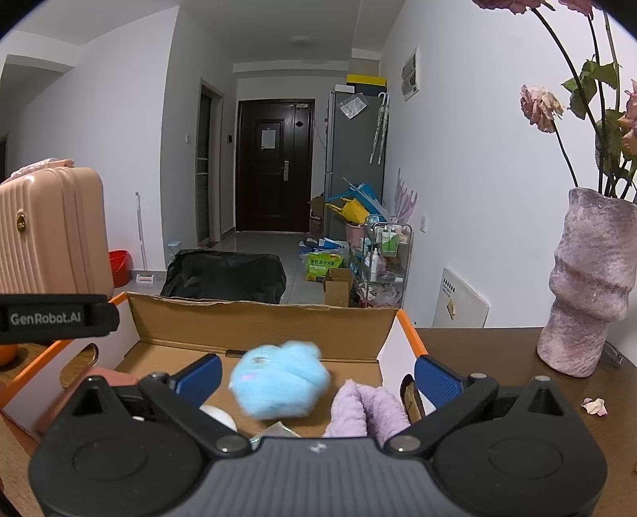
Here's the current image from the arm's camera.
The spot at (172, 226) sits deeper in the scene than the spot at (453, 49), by 1.62 m.
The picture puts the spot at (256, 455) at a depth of 0.05 m.
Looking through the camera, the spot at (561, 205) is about 0.53 m away.
